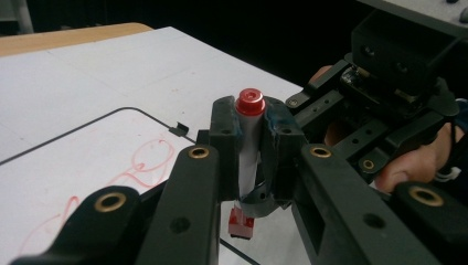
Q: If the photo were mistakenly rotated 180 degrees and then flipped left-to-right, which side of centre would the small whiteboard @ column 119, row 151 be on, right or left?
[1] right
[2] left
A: [2]
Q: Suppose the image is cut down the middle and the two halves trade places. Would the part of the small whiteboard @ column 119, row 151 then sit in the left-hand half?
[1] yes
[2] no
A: [2]
